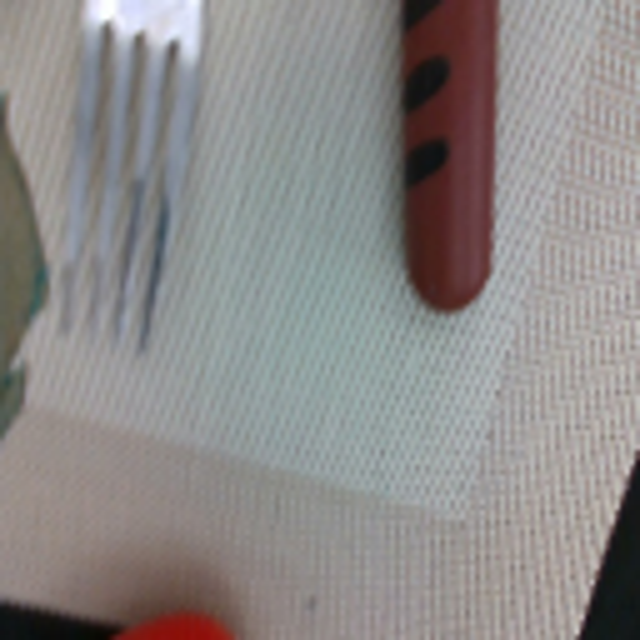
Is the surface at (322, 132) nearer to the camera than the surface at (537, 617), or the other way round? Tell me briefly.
Pretty sure it's the surface at (322, 132).

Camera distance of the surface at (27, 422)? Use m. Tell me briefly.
The camera is 0.167 meters from the surface at (27, 422).

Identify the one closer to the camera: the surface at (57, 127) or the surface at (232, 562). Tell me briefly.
That would be the surface at (57, 127).

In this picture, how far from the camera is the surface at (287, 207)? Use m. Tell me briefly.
I'd estimate 0.154 meters.

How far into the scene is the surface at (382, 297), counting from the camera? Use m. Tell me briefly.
That's 0.160 meters.

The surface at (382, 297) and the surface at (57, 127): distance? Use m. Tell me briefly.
About 0.086 meters.

